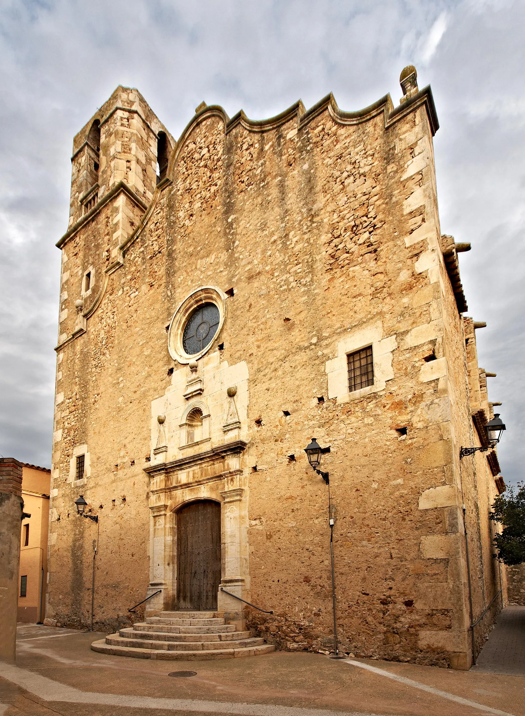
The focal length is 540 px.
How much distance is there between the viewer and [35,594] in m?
16.8

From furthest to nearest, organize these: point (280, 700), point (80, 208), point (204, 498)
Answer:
point (80, 208) → point (204, 498) → point (280, 700)

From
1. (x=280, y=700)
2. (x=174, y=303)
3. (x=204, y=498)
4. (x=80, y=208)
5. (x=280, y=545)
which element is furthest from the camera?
(x=80, y=208)

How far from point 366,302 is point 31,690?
7373 mm

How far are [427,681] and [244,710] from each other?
239 cm

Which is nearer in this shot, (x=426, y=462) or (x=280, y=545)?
(x=426, y=462)

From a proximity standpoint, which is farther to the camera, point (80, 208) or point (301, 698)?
point (80, 208)

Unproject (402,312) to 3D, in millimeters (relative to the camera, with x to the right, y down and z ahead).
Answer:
(2298, -745, 8906)

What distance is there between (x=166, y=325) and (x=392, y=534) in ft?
25.6

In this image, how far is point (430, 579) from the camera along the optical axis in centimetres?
752

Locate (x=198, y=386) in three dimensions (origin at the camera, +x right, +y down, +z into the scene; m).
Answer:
(-1.43, 0.62, 12.07)

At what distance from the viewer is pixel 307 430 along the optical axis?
967 centimetres

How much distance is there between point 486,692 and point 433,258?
5996mm

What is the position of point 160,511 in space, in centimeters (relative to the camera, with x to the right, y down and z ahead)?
(-228, 343, 1211)

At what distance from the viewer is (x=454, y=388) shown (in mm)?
9164

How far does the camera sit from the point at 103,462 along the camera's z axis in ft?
46.9

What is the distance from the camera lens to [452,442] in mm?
7809

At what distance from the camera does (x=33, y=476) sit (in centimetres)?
1894

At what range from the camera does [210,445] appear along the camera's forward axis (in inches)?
448

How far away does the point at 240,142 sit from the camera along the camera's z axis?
13055 mm

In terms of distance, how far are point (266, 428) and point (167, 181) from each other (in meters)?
8.18

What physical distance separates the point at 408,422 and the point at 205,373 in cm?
522
